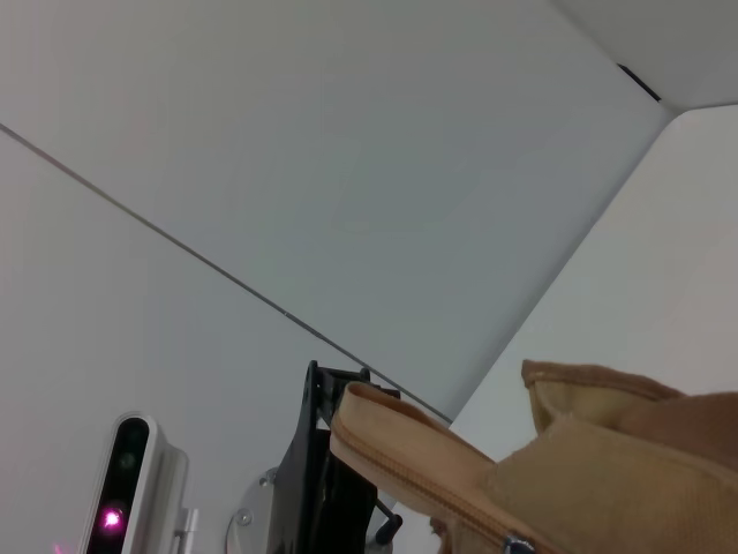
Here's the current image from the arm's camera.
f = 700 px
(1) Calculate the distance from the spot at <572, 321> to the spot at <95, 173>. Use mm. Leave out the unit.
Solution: 450
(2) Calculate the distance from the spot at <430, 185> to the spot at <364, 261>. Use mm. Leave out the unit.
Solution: 99
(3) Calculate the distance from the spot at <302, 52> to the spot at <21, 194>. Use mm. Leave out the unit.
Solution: 275
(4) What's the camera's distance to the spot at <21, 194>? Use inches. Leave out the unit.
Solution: 24.0
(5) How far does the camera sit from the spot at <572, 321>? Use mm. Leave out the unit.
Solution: 649
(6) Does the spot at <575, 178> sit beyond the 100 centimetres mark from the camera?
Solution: no
